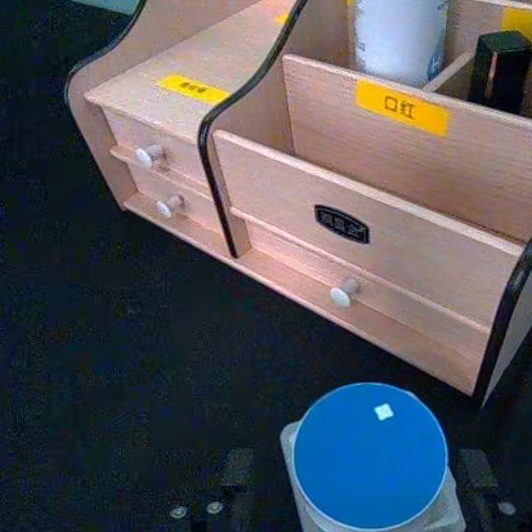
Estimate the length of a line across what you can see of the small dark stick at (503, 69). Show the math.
Physical size: about 2.4 cm
Opposite edges: (473, 64), (526, 74)
Apparent size = sqrt((526 - 473)^2 + (74 - 64)^2) = 54 px
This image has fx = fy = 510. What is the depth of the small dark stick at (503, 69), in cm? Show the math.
Depth = focal length * physical size / apparent size = 510 * 2.4 / 54 = 22.7 cm
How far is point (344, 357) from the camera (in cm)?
26.6
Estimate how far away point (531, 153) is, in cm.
21.5
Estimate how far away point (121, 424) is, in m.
0.25
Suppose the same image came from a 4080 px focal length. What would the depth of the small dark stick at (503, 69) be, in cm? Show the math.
Depth = focal length * physical size / apparent size = 4080 * 2.4 / 54 = 181.3 cm
